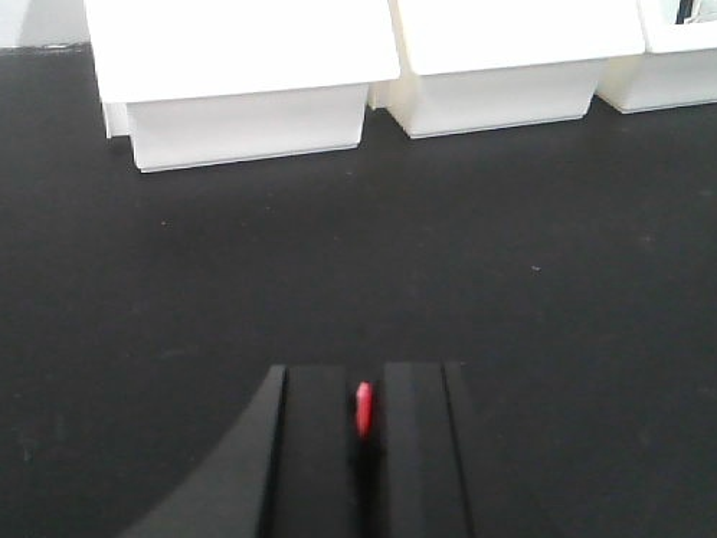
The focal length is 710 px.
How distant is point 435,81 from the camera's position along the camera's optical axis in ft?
1.327

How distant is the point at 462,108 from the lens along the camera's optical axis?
16.88 inches

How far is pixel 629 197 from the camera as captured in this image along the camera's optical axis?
39.7 cm

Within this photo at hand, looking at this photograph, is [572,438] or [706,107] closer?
[572,438]

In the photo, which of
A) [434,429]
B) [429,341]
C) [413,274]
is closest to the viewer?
[434,429]

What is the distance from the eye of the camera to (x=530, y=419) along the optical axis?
0.874 ft

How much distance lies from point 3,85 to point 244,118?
19.3cm

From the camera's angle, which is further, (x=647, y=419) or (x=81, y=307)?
(x=81, y=307)

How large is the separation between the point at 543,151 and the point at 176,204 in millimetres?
221

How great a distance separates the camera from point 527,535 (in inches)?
3.23

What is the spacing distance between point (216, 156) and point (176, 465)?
7.79 inches

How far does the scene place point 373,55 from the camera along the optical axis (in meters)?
0.374

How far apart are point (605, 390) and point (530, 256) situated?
0.285 feet

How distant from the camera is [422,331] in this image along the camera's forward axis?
299 mm

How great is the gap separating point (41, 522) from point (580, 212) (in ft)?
0.947

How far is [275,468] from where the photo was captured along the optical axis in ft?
0.314

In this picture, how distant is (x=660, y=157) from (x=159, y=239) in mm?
301

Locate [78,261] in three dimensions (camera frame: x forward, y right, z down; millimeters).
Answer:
(324, -126, -4)

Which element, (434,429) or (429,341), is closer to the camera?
(434,429)

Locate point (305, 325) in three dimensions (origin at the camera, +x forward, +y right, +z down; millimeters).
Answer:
(299, -22, 24)

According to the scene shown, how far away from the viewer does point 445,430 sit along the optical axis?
0.341ft

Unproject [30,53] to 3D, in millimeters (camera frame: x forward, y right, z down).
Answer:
(508, -234, -154)

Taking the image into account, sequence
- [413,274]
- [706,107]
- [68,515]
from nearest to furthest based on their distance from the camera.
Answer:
[68,515] < [413,274] < [706,107]
